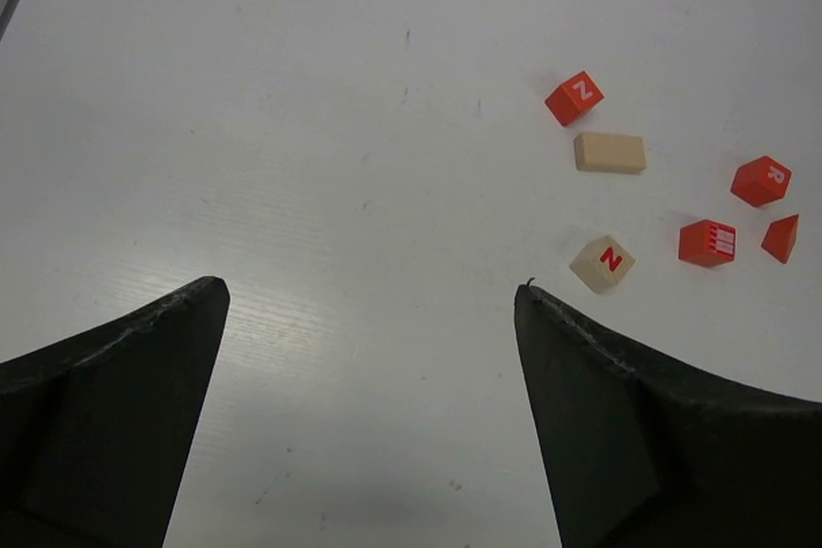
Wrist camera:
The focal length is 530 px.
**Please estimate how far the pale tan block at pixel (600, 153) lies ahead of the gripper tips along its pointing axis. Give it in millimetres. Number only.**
255

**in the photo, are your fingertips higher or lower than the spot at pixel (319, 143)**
lower

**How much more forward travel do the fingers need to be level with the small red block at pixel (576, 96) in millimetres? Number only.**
285

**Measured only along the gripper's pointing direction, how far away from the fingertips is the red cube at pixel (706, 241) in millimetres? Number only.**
188

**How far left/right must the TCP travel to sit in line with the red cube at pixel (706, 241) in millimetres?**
right by 262

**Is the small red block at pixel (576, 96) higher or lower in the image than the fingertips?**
higher

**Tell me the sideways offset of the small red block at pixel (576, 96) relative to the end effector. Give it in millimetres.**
right by 159

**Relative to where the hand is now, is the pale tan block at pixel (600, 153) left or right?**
right

